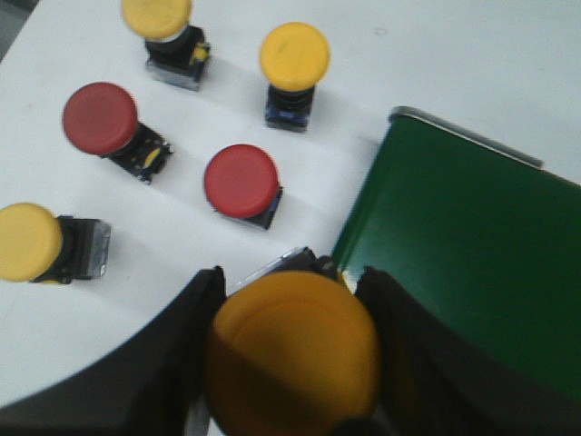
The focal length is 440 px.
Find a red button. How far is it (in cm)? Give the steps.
Position in the image: (100, 115)
Endpoints: (66, 135), (134, 101)
Size in the image = √((134 − 66)² + (135 − 101)²) = 76 px
Actual size ≈ 3.8 cm
Depth = focal length × actual size ÷ size in the image = 440 × 3.8 ÷ 76 = 22.0 cm
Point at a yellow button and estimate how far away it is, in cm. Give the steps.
Position in the image: (295, 54)
Endpoints: (260, 56), (329, 56)
Size in the image = 329 − 260 = 69 px
Actual size ≈ 3.6 cm
Depth = focal length × actual size ÷ size in the image = 440 × 3.6 ÷ 69 = 23.0 cm
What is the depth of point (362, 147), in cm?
30.6
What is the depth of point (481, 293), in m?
0.22
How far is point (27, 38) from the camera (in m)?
0.32
